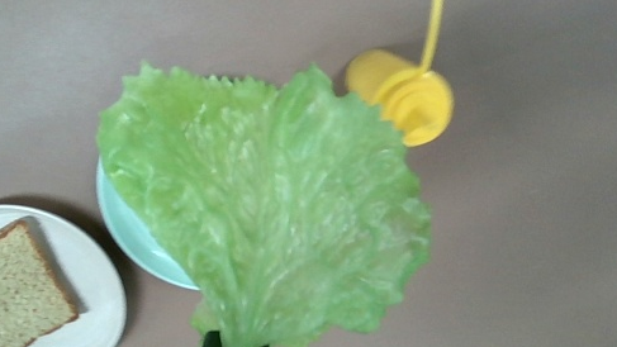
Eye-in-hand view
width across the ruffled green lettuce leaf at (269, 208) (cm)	8.3
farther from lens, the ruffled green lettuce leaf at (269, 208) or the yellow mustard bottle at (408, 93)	yellow mustard bottle
